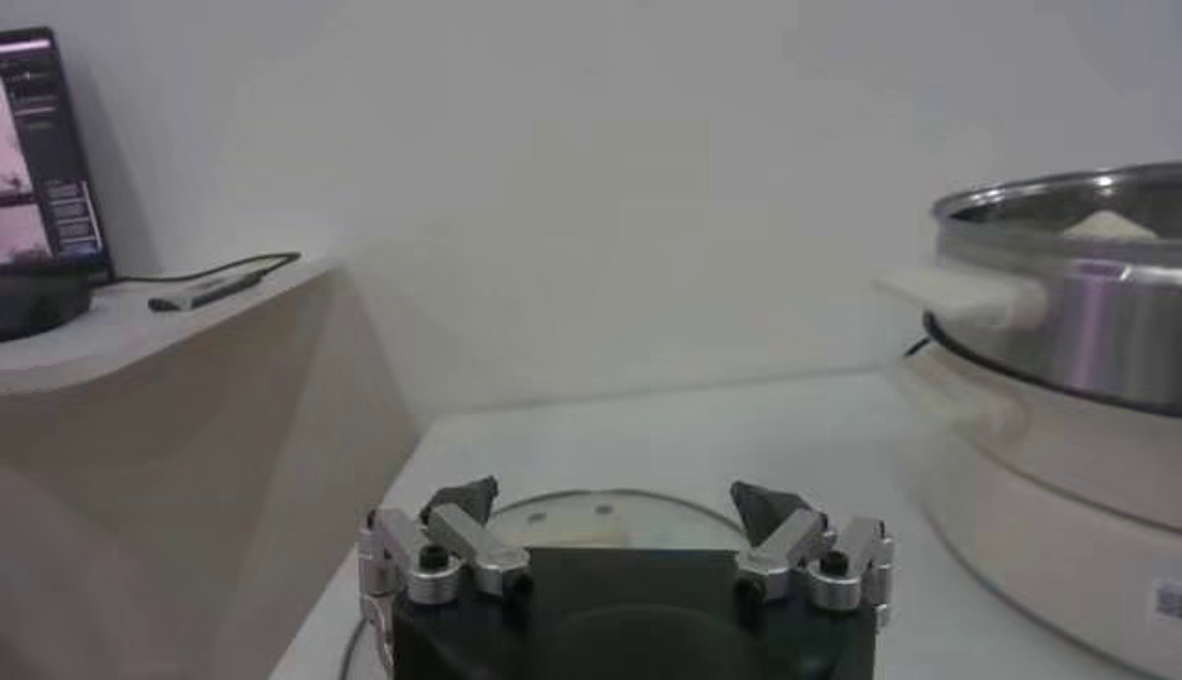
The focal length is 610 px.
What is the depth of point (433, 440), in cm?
65.3
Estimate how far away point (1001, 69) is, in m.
0.58
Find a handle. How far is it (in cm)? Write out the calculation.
Position in the image: (987, 298)
Edges: (880, 280), (1045, 308)
Span in the image = sqrt((1045 - 880)**2 + (308 - 280)**2) = 167 px
Physical span ~ 8.0 cm
Distance = focal length * physical span / span in the image = 610 * 8.0 / 167 = 29.2 cm
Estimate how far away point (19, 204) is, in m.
0.63
